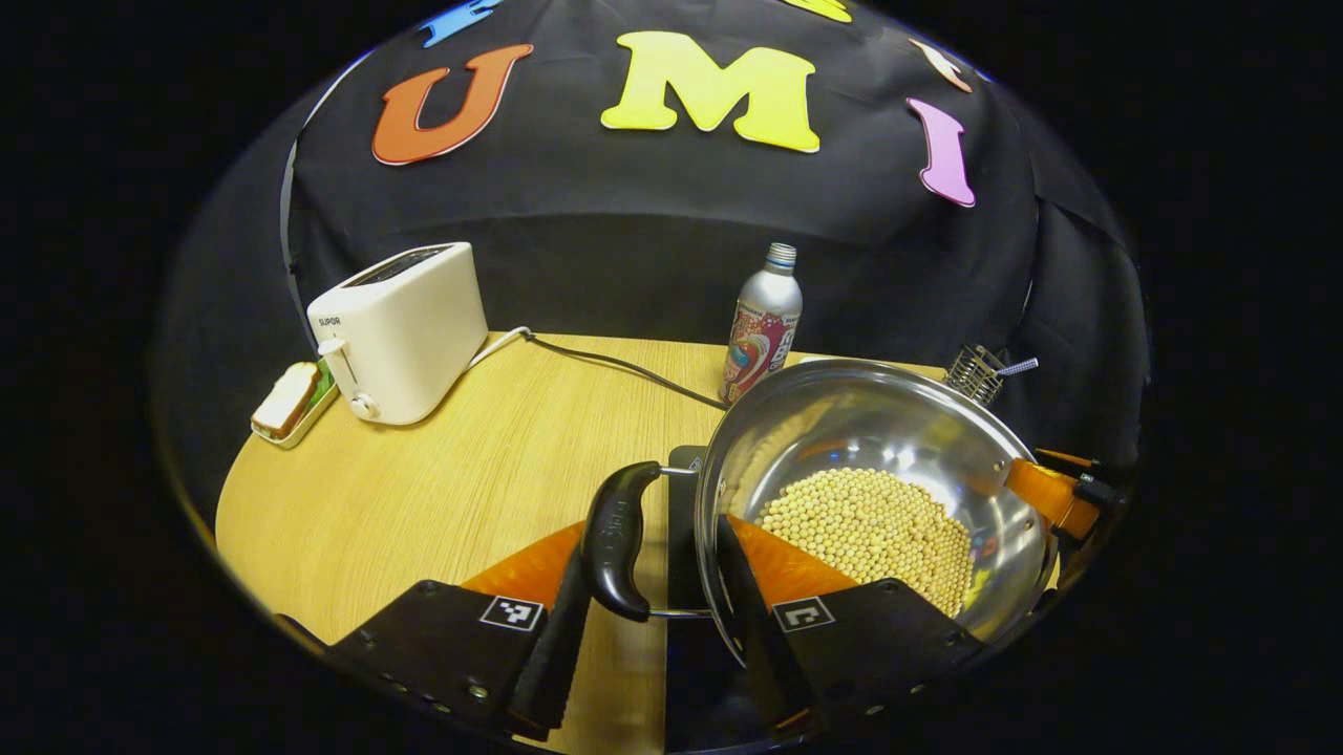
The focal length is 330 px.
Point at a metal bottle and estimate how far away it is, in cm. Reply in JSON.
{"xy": [764, 325], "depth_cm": 25.9}
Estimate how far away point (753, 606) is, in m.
0.076
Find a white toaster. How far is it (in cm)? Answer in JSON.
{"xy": [399, 330], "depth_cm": 21.1}
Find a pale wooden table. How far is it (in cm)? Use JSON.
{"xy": [441, 472], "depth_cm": 22.3}
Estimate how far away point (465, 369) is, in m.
0.339
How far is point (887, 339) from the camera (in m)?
0.574
